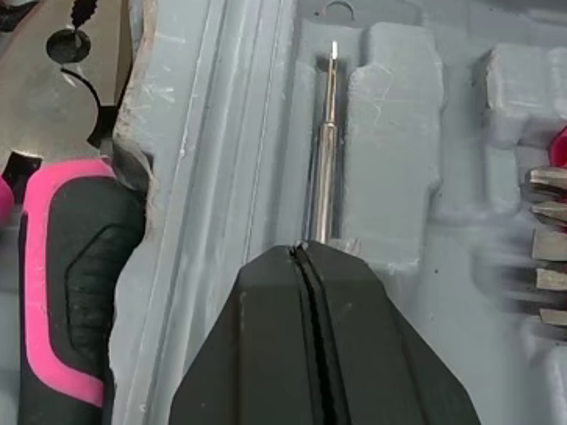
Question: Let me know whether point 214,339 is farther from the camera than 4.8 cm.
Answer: Yes

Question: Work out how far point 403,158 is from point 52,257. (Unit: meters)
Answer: 0.069 m

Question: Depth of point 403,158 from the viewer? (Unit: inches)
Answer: 4.9 in

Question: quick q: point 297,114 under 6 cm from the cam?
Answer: No

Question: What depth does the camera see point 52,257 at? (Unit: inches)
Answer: 4.1 in

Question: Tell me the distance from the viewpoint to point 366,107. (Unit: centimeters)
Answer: 12.9 cm

